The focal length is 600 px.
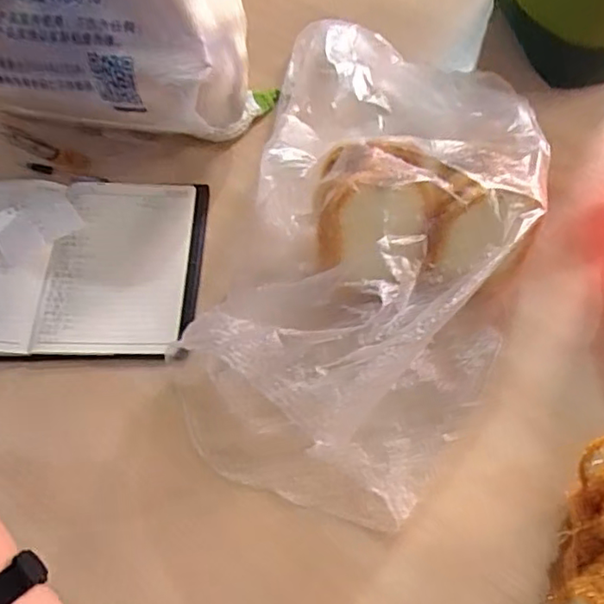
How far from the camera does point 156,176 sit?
827mm

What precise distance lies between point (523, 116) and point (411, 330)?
30.8cm

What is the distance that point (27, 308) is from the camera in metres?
0.736

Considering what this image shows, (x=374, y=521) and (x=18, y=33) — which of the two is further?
(x=18, y=33)

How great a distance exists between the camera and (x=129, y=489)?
633 millimetres

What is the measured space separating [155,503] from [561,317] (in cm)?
50.6

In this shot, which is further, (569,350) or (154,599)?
(569,350)

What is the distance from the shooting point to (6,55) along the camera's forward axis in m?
0.738

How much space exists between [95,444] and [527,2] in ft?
2.703

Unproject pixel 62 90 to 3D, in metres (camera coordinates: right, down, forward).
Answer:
(-0.284, -0.251, 0.737)

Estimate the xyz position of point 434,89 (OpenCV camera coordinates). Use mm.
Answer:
(177, -282, 800)

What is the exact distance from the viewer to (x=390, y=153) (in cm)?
63.8

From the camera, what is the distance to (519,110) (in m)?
0.667

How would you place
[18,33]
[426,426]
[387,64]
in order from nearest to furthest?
[426,426] → [18,33] → [387,64]

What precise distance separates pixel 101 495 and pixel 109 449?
5.0 cm

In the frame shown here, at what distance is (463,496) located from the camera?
60.2cm

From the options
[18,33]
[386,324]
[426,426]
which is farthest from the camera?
[18,33]

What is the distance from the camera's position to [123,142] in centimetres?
85.3

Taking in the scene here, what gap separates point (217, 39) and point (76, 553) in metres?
0.585

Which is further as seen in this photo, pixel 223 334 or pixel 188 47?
pixel 188 47

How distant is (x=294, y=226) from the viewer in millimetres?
677

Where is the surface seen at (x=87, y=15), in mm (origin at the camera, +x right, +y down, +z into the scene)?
(-234, -313, 682)

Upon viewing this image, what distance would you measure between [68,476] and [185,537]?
14.8 cm
